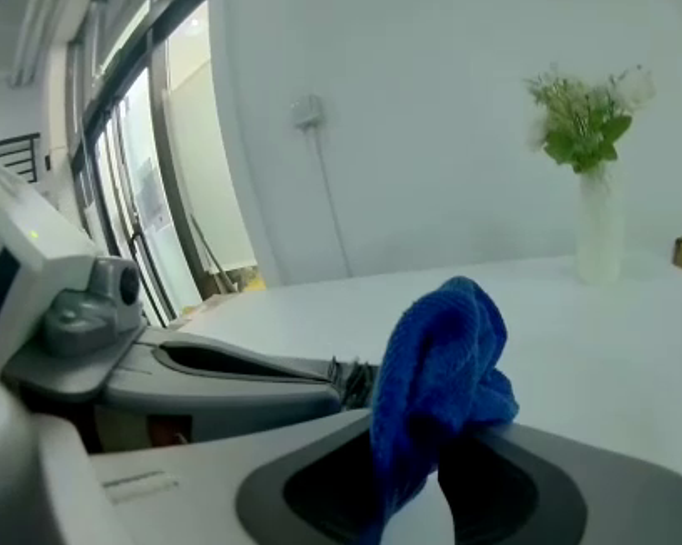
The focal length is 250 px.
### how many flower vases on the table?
Just one vase.

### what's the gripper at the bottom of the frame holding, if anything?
It's holding a crumpled blue cloth.

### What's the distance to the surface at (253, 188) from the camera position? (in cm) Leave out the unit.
91.8

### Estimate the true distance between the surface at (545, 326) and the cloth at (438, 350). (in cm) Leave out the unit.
26.9

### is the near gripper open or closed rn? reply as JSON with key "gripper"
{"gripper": "closed"}

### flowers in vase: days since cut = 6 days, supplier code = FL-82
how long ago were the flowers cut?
The flowers were cut 6 days ago.

